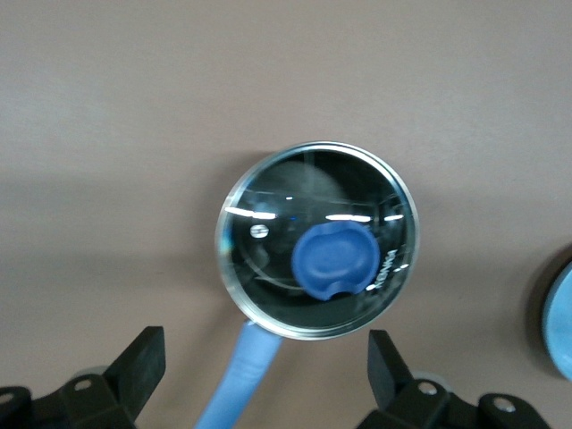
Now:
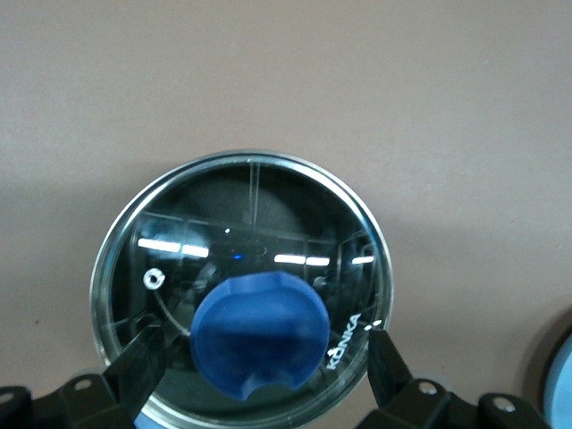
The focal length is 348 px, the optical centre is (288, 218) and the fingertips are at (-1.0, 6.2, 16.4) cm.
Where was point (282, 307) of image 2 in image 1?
[348, 242]
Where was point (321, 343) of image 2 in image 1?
[374, 263]
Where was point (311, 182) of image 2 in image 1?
[356, 160]
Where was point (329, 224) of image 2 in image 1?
[367, 190]
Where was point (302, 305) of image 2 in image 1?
[360, 240]
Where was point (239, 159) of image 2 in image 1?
[304, 148]
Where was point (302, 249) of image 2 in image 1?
[348, 210]
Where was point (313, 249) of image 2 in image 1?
[356, 210]
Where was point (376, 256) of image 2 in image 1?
[405, 212]
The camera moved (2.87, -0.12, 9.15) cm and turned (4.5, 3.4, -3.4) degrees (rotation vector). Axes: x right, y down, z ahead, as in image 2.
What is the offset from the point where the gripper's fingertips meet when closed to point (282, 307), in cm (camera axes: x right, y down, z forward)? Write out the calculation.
In image 1: (348, 242)
Lens distortion: small
Corrected for the turn = (348, 242) rotated by (-4.5, -3.4, 3.4) degrees = (325, 272)
Parallax in x = 325 - 282 = 43 px
Pixels from centre = 325 - 288 = 37 px
Depth = (focal length * move right - pixels from centre * move ahead) / parallax = (348 * 2.87 - 37 * 9.15) / 43 = (998.76 - 338.55) / 43 = 660.21 / 43 = 15.4 cm
Right of the camera = (x - centre x) * depth / focal length = (282 - 288) * 15.4 / 348 = -0.3 cm
Down from the camera = (y - centre y) * depth / focal length = (307 - 218) * 15.4 / 348 = 3.9 cm
Offset = (right, down, depth) - fingertips = (-0.3, 3.9, 15.4) - (-1.0, 6.2, 16.4) = (0.7, -2.3, -1.0) cm
Is that point where the fingertips would close? no
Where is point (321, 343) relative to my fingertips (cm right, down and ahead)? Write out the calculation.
In image 1: (374, 263)
Lens distortion: small
Corrected for the turn = (374, 263) rotated by (-4.5, -3.4, 3.4) degrees = (350, 295)
Parallax in y = 295 - 343 = -48 px
Pixels from centre = 295 - 218 = 77 px
Depth = (focal length * move down - pixels from centre * move ahead) / parallax = (348 * (-0.12) - 77 * 9.15) / (-48) = (-41.76 - 704.55) / (-48) = -746.31 / (-48) = 15.5 cm
Right of the camera = (x - centre x) * depth / focal length = (321 - 288) * 15.5 / 348 = 1.5 cm
Down from the camera = (y - centre y) * depth / focal length = (343 - 218) * 15.5 / 348 = 5.6 cm
Offset = (right, down, depth) - fingertips = (1.5, 5.6, 15.5) - (-1.0, 6.2, 16.4) = (2.5, -0.6, -0.9) cm
Is that point where the fingertips would close? maybe
